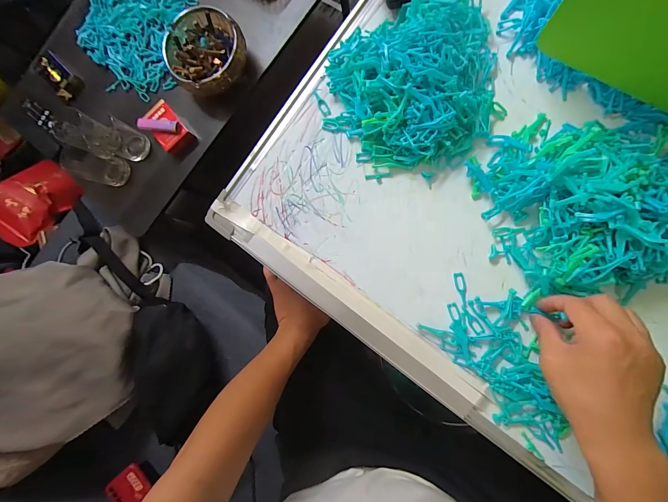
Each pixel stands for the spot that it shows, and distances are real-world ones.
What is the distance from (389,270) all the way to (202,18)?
1.758 ft

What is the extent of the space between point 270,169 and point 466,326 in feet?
1.060

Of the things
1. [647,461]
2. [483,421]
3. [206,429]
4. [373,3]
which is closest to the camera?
[647,461]

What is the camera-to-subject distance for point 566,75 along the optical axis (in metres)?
0.370

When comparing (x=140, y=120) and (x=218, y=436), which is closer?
(x=218, y=436)

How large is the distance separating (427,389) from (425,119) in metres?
0.324

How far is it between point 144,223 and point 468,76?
0.614 metres

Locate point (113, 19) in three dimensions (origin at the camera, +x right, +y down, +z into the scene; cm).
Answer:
(-43.8, -45.8, 60.8)

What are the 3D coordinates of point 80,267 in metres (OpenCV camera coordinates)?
(-0.503, 0.034, 0.608)

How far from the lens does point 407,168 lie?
39.1cm

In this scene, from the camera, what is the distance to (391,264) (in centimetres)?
39.2

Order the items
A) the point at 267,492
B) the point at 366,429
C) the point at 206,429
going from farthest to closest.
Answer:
1. the point at 267,492
2. the point at 366,429
3. the point at 206,429

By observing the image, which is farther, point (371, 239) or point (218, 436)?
point (371, 239)

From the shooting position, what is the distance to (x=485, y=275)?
14.64 inches

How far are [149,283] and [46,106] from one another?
405 mm

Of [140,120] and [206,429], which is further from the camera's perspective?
[140,120]

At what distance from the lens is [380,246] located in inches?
15.57

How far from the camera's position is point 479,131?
1.240 ft

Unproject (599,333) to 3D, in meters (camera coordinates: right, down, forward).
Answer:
(0.231, 0.071, 0.266)

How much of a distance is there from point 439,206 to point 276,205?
0.699 feet

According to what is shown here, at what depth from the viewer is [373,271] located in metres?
0.394

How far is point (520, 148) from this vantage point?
36.6 centimetres

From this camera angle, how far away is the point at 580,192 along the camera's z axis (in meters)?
0.320
